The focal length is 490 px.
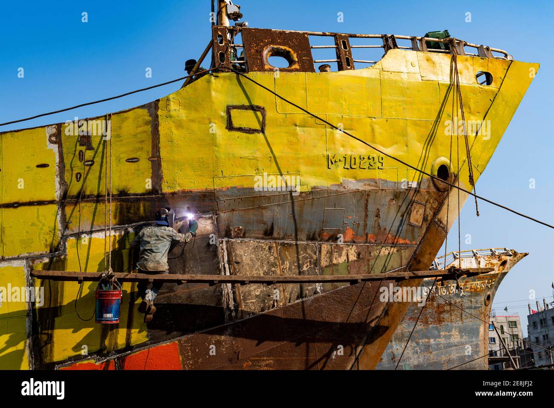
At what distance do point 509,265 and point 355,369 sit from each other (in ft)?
44.0

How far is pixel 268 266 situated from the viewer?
763 centimetres

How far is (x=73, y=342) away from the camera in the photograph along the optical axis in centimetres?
701

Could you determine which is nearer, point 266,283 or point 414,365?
point 266,283

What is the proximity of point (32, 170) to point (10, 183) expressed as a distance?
0.37m

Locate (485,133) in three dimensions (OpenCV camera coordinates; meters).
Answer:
(3.91, -1.32, 9.12)

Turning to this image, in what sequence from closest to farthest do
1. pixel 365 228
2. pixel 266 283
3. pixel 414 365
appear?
pixel 266 283
pixel 365 228
pixel 414 365

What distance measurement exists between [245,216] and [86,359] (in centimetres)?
310

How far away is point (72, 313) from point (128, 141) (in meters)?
2.69

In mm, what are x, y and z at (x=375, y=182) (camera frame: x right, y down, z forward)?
(1691, -369, 8320)

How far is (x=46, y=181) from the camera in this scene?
743cm

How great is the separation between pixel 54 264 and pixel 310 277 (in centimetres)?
382

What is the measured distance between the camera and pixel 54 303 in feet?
23.2

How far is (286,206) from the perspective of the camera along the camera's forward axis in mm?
7859

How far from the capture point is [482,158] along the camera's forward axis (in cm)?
914

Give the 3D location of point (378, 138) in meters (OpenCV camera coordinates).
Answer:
(1.76, -1.14, 8.42)

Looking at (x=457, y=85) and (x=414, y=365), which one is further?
(x=414, y=365)

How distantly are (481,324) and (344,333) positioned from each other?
12940 millimetres

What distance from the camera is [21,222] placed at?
7.38m

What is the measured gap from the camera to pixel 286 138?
797 cm

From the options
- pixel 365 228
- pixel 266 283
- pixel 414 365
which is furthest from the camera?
pixel 414 365

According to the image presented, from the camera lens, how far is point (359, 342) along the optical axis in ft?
26.4

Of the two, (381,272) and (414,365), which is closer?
(381,272)
